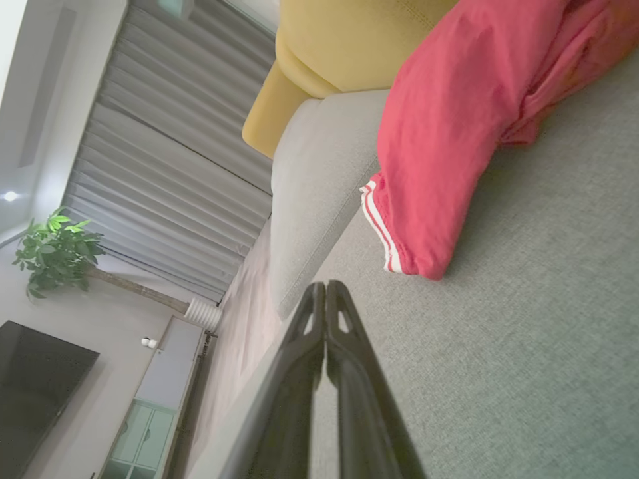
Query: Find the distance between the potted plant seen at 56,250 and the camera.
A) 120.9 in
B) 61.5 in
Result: A) 120.9 in
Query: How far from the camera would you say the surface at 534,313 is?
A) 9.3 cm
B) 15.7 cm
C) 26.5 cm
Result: B) 15.7 cm
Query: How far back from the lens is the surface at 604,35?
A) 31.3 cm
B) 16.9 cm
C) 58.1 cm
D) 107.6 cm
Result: B) 16.9 cm
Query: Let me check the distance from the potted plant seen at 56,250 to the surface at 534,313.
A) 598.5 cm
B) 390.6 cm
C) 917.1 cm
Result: B) 390.6 cm
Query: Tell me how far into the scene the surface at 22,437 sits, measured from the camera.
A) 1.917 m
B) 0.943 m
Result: A) 1.917 m
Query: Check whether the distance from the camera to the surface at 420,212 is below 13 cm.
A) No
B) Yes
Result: A) No
